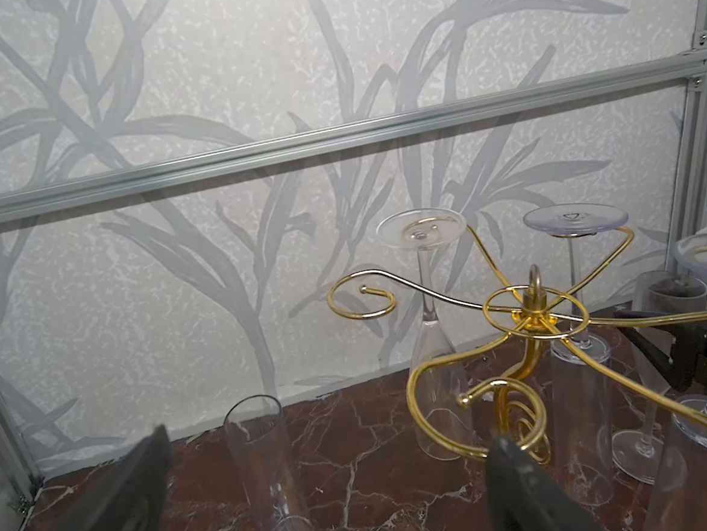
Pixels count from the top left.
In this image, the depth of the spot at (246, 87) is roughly 532 millimeters.
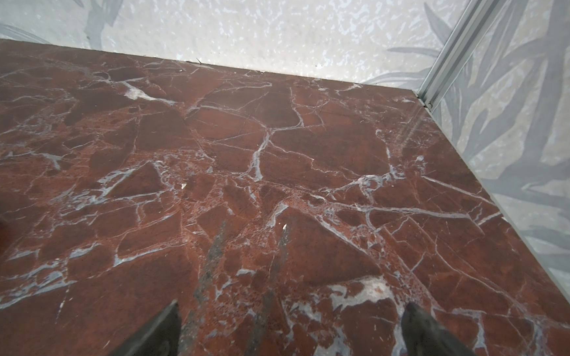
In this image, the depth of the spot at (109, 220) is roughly 180 millimeters.
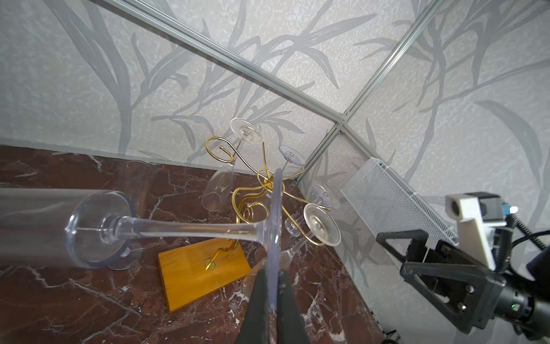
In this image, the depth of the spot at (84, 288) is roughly 361 millimeters.
